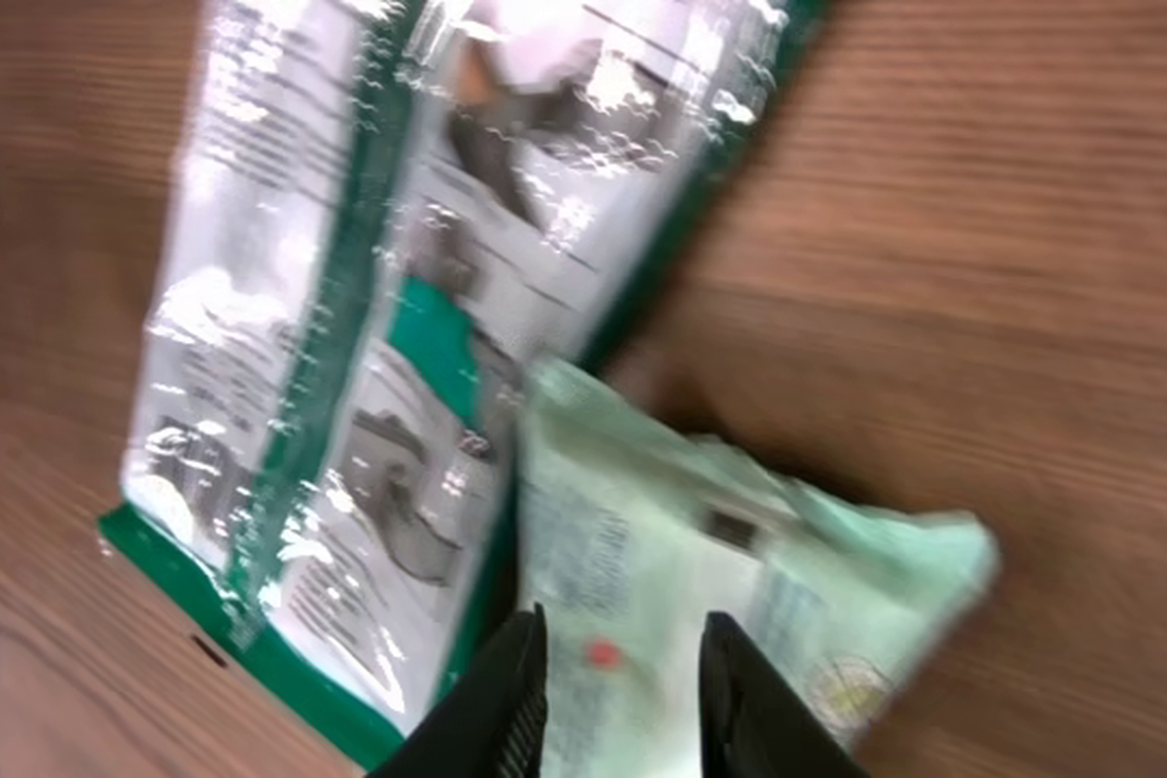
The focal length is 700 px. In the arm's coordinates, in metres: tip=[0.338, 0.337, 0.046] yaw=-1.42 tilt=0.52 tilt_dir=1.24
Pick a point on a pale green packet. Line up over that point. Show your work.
Pale green packet: at (738, 565)
Going straight down, the gripper lands at: (675, 585)
Offset right in the picture ≈ 0.010 m
Offset up in the picture ≈ 0.005 m
Picture right, in the arm's axes = (cos(yaw), sin(yaw)) = (cos(-1.42), sin(-1.42)) = (0.150, -0.989)
Picture up, in the arm's axes = (-sin(yaw), cos(yaw)) = (0.989, 0.150)
Move = offset right × picture right + offset up × picture up = 0.010 × (0.150, -0.989) + 0.005 × (0.989, 0.150) = (0.006, -0.009) m
Goal = tip + move = (0.338, 0.337) + (0.006, -0.009) = (0.344, 0.328) m
Length of the move = √(0.006² + (-0.009)²) = 0.011 m
Lined up before moving (within 0.02 m)? 0.011 < 0.02, so yes
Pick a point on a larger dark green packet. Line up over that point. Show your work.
Larger dark green packet: at (349, 370)
Going straight down, the gripper lands at: (675, 585)
Offset right in the picture ≈ -0.099 m
Offset up in the picture ≈ 0.022 m
Picture right, in the arm's axes = (cos(yaw), sin(yaw)) = (cos(-1.42), sin(-1.42)) = (0.150, -0.989)
Picture up, in the arm's axes = (-sin(yaw), cos(yaw)) = (0.989, 0.150)
Move = offset right × picture right + offset up × picture up = -0.099 × (0.150, -0.989) + 0.022 × (0.989, 0.150) = (0.007, 0.101) m
Goal = tip + move = (0.338, 0.337) + (0.007, 0.101) = (0.345, 0.438) m
Length of the move = √(0.007² + 0.101²) = 0.101 m
Lined up before moving (within 0.02 m)? 0.101 ≥ 0.02, so no
